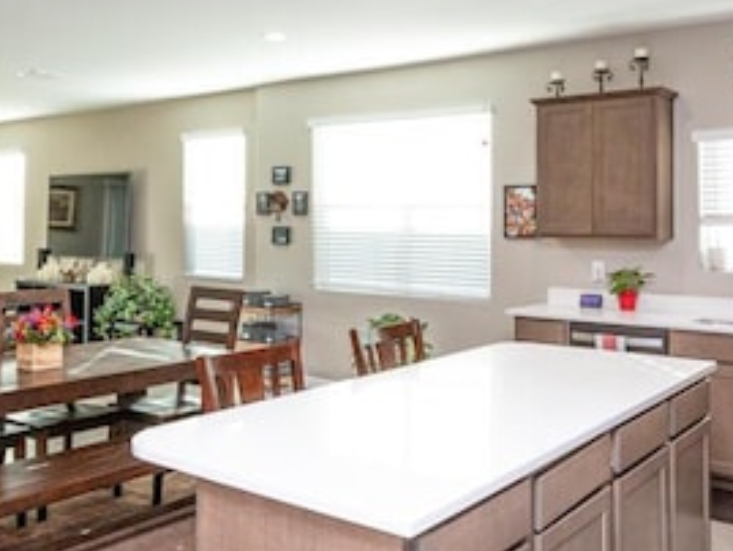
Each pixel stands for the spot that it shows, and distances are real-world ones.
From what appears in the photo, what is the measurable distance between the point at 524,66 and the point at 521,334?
6.17 feet

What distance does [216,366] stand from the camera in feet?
8.31

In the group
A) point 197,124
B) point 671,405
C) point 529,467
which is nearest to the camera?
point 529,467

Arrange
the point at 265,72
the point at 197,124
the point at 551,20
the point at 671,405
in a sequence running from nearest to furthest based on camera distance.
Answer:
the point at 671,405 → the point at 551,20 → the point at 265,72 → the point at 197,124

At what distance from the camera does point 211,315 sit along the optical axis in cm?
477

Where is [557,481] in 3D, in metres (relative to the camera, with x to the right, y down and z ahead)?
(0.49, 0.51, 2.12)

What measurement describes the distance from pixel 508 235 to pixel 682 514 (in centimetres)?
304

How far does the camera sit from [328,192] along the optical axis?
22.6 feet

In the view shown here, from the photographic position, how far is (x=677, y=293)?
5086 millimetres

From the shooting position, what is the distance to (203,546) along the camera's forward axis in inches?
78.9

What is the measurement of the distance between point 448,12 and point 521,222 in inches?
66.5

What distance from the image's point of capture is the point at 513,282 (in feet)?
19.1

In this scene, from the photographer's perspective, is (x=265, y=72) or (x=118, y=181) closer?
(x=265, y=72)

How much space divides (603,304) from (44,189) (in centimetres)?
692

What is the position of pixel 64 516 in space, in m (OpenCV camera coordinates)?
(-1.49, 1.18, 4.27)

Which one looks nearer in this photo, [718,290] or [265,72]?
[718,290]

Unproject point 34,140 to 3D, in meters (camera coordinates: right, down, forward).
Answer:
(-3.92, -1.62, 9.76)

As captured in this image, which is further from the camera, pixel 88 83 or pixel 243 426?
pixel 88 83

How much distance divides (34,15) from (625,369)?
3.92m

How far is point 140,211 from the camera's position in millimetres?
8539

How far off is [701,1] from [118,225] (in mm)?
6148

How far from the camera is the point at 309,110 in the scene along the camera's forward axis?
6.93 m

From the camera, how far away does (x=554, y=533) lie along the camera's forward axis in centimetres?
211
